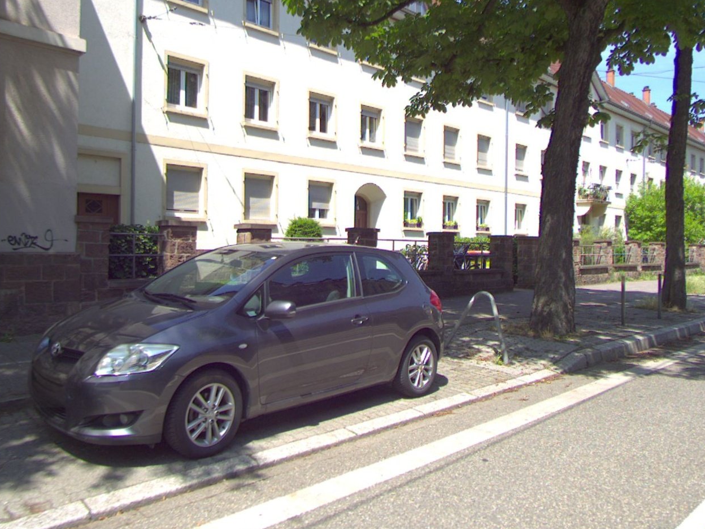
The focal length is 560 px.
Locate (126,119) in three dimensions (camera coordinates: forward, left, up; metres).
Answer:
(14.29, 6.04, 3.74)

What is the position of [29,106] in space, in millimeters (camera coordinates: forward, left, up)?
(7239, 4472, 2107)

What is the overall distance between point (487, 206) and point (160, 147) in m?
17.5

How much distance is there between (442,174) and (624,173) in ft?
69.9

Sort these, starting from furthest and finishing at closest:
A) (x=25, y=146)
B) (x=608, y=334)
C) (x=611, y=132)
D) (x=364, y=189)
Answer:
(x=611, y=132), (x=364, y=189), (x=608, y=334), (x=25, y=146)

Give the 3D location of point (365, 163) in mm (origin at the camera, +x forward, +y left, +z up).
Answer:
(21228, -437, 3671)

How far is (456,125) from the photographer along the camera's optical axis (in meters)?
25.6

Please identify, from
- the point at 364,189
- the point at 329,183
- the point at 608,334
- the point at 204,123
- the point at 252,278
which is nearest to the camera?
the point at 252,278

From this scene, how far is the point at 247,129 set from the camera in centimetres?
1719

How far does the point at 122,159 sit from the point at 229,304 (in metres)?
11.6

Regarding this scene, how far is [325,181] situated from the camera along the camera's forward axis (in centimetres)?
2001

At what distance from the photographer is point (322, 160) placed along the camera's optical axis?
64.4 ft

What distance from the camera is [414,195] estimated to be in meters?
23.8

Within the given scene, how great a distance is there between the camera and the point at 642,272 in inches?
975

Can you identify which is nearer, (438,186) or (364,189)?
(364,189)

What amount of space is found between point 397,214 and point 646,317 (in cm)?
1176

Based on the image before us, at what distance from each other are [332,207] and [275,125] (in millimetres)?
3673

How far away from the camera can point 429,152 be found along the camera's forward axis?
24147mm

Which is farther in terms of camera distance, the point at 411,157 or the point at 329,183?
the point at 411,157

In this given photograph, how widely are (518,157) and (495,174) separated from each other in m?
2.72

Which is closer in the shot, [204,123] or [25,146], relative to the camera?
[25,146]

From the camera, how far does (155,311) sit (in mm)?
4037

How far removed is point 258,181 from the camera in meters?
17.8
